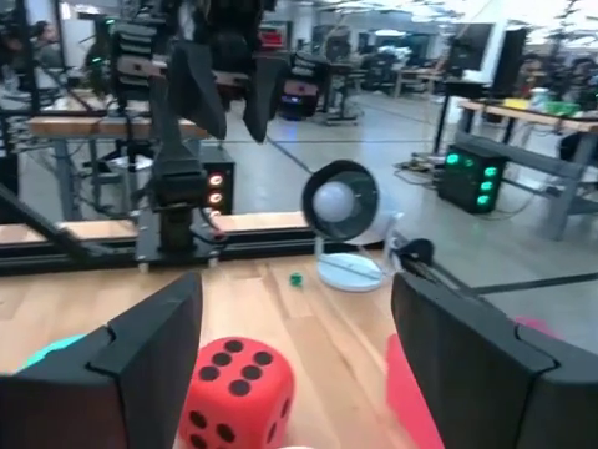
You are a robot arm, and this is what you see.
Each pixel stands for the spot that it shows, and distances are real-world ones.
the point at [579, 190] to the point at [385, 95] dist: 308 centimetres.
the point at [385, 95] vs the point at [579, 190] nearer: The point at [579, 190].
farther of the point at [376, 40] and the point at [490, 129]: The point at [376, 40].
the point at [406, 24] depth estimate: 507 centimetres.
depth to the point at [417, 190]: 394 centimetres.
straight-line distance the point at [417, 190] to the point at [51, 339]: 379 centimetres.
